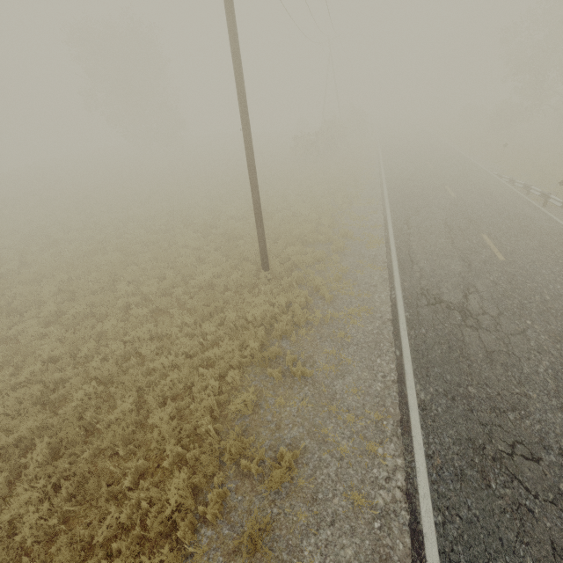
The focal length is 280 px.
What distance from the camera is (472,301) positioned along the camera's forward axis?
330 inches

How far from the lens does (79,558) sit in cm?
453

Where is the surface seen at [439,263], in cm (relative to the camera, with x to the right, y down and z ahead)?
(578, -66, 1031)

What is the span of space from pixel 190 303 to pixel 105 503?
19.1 feet

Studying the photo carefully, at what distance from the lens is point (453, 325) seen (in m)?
7.66

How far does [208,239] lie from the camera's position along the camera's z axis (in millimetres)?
14062

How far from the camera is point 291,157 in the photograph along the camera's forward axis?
30.0 metres

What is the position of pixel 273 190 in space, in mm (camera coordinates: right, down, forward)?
(-619, -6742, 20844)

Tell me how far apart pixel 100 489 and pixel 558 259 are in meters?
14.7

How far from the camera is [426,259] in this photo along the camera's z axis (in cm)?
1062

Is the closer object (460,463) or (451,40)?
(460,463)

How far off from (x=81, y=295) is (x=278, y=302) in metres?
7.56

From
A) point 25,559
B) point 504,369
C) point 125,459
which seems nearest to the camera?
point 25,559

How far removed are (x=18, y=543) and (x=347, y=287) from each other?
364 inches

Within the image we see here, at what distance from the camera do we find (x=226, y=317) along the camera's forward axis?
346 inches

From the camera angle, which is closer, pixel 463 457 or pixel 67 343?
pixel 463 457

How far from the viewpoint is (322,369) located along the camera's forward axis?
277 inches

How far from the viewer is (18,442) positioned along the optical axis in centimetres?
615

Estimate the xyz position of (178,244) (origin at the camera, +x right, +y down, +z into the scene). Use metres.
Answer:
(-5.09, -1.80, 13.87)

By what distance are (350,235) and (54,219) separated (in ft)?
63.1

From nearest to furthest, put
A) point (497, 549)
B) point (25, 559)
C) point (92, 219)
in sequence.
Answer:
point (497, 549)
point (25, 559)
point (92, 219)

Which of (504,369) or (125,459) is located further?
(504,369)
